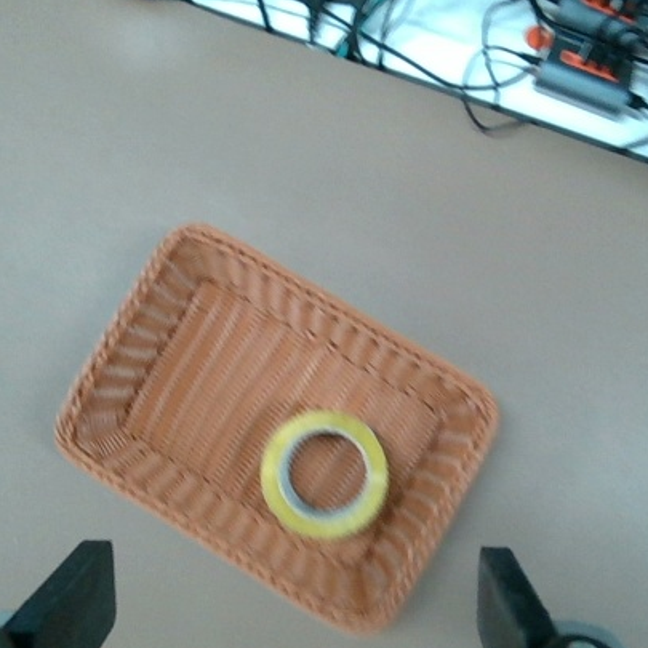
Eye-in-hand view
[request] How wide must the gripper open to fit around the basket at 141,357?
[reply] Maybe 24.5 cm.
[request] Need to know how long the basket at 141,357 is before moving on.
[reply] Roughly 35.0 cm at its longest.
